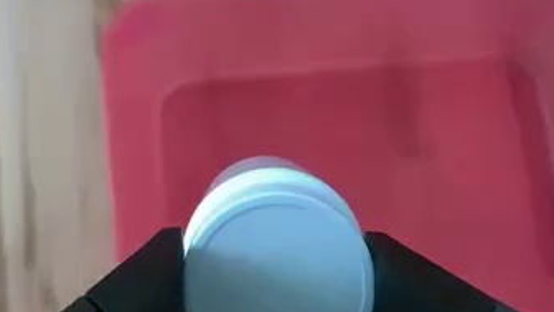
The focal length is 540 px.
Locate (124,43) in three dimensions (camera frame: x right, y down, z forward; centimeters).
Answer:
(-4.7, -3.5, 16.3)

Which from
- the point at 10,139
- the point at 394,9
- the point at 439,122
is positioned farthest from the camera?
the point at 439,122

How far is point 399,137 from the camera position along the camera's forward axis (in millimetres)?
232

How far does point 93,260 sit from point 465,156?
0.16m

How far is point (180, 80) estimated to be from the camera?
22.4 cm

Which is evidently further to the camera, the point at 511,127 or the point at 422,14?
the point at 511,127

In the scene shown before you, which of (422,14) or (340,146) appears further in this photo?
(340,146)

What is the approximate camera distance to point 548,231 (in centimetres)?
23.3

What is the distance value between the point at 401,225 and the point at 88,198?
0.426ft

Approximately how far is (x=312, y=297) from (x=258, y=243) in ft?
0.04

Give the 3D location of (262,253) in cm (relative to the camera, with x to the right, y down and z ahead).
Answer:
(-0.3, 1.7, 9.4)

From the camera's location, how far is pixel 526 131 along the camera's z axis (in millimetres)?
239

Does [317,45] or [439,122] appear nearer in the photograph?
[317,45]

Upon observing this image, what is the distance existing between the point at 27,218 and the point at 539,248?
0.698 ft

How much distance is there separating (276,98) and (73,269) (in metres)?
0.11

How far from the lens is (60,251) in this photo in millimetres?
208

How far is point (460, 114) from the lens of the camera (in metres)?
0.24

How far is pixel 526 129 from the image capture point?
0.24 metres

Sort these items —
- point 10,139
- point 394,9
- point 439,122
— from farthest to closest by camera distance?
1. point 439,122
2. point 10,139
3. point 394,9

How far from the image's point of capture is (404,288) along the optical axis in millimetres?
86

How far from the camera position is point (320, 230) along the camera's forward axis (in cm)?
9.5

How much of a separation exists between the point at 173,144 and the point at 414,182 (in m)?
0.10

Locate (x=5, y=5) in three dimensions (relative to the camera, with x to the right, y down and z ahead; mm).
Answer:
(-117, -65, 222)
